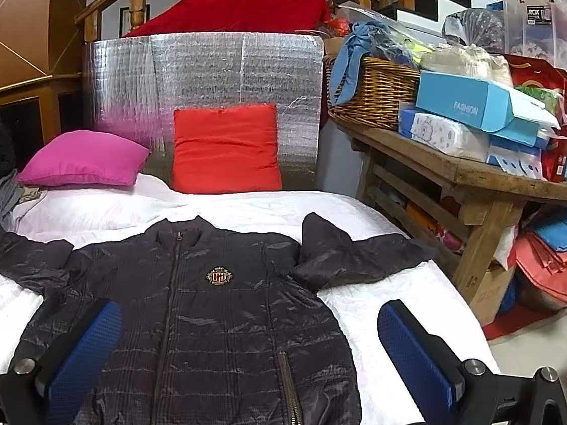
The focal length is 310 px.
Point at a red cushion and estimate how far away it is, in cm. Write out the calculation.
Location: (226, 150)
Opposite edges: (175, 152), (277, 146)
Apparent size = sqrt((277 - 175)^2 + (152 - 146)^2) = 102 px
True size ≈ 38.4 cm
Depth = focal length * true size / apparent size = 310 * 38.4 / 102 = 116.7 cm
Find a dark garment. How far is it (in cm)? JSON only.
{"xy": [226, 384], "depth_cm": 34.4}
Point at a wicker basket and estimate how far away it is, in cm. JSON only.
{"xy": [388, 84], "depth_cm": 78.0}
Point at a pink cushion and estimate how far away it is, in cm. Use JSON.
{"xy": [78, 157], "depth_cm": 81.7}
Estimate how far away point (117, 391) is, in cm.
31.5
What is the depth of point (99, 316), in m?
0.10
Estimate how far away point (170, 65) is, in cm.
111.5
